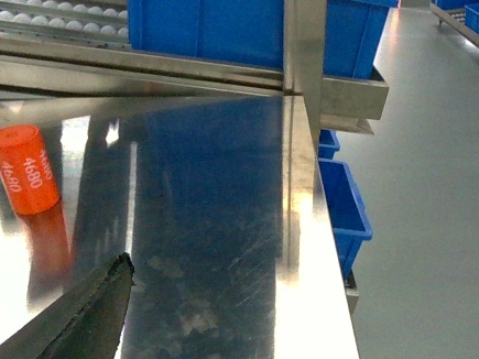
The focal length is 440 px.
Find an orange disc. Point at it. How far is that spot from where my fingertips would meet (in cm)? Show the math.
Where the fingertips would meet: pixel (307, 266), depth ≈ 10.1 cm
Orange disc: pixel (19, 151), depth ≈ 42.8 cm
Forward = object depth - fingertip depth = 42.8 - 10.1 = 32.7 cm
Right of the fingertips ≈ -25.2 cm
Down from the fingertips ≈ -3.8 cm
Straight-line distance = √(forward² + right² + down²) = √(32.7² + (-25.2)² + (-3.8)²) = 41.5 cm
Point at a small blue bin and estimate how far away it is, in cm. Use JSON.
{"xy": [351, 228], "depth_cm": 116.4}
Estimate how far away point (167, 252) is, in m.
0.412
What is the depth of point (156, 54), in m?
0.773
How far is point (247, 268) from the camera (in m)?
0.396
